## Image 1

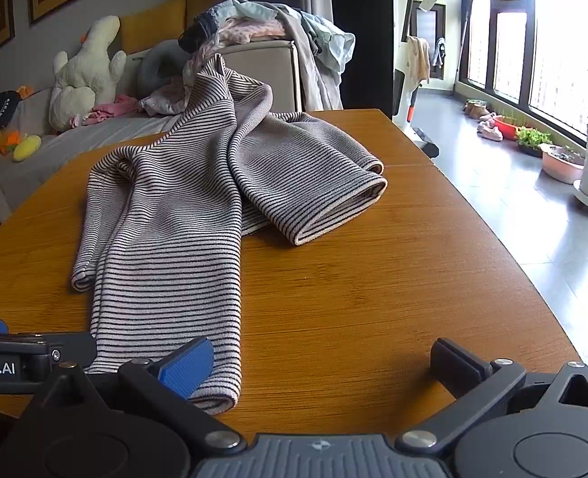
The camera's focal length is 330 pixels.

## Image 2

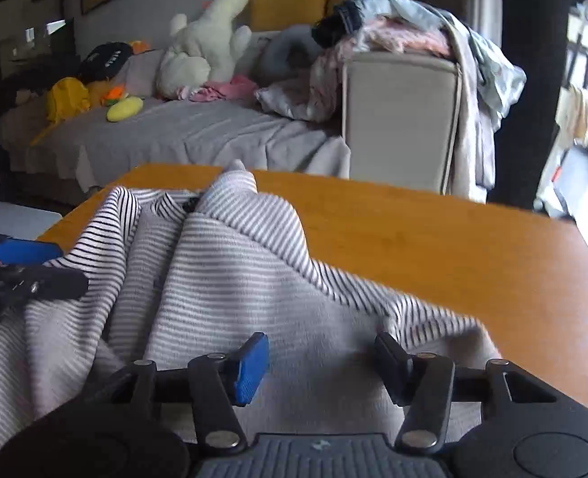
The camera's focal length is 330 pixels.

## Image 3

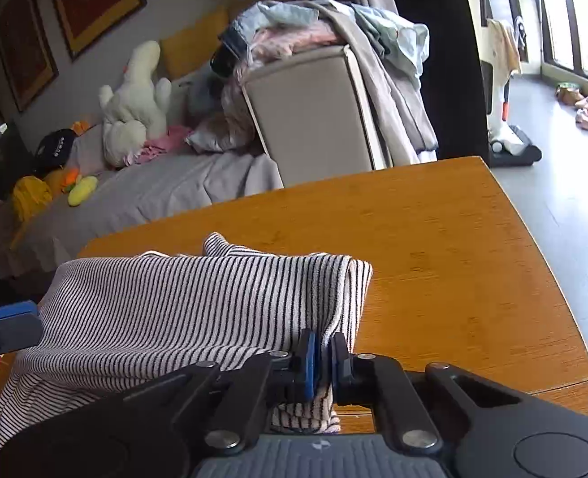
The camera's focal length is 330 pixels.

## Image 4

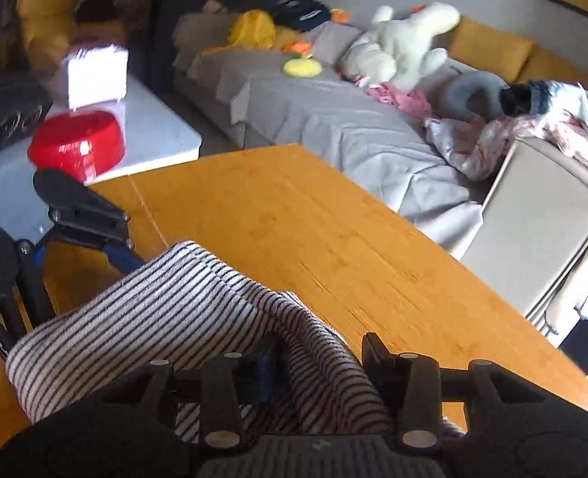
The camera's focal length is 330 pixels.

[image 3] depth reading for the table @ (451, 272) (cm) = 19.7
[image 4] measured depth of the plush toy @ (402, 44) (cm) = 120.6
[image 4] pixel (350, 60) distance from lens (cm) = 144.3
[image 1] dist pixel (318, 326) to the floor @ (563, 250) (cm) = 133.6
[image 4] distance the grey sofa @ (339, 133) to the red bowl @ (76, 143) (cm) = 70.1
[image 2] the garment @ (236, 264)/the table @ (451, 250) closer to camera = garment
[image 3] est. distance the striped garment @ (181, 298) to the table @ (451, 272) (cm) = 16.4
